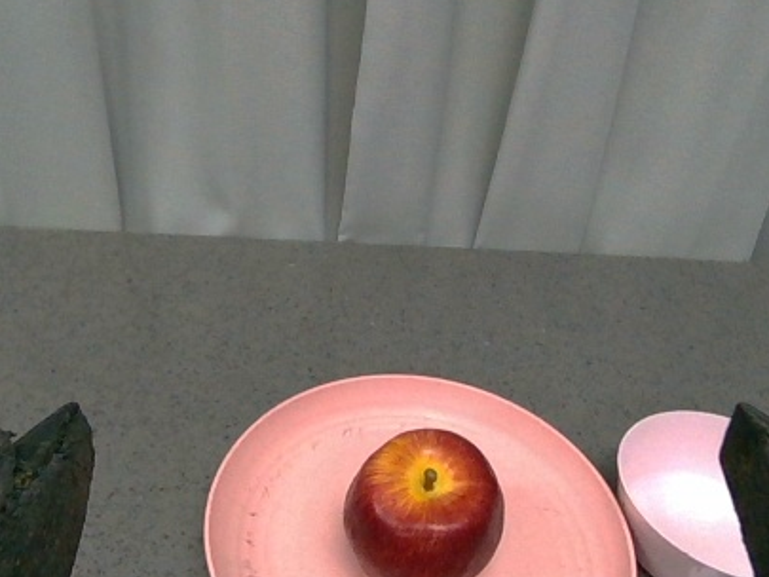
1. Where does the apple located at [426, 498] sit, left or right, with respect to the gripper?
right
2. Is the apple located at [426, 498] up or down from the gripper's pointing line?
down
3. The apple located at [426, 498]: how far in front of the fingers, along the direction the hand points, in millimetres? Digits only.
185
